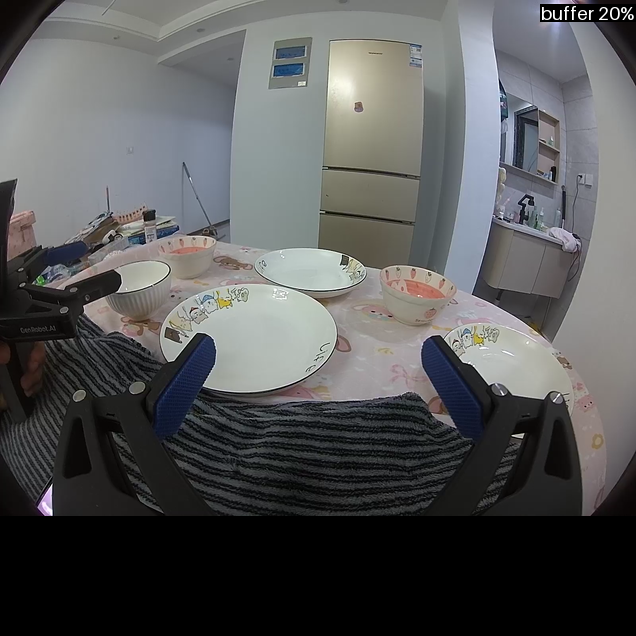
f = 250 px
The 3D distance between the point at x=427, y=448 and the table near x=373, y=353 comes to 15.9 centimeters.
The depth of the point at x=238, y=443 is 12.7 centimeters.
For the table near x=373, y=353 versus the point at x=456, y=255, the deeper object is the point at x=456, y=255.
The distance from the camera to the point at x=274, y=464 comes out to 10.7 centimeters.
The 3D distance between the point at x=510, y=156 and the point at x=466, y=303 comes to 180.1 centimeters.
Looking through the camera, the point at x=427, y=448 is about 12.0 centimeters away.
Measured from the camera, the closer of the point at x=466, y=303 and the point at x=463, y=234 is the point at x=466, y=303.
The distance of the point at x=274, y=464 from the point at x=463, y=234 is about 145.6 centimeters.
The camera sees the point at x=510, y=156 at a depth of 133.4 centimeters.
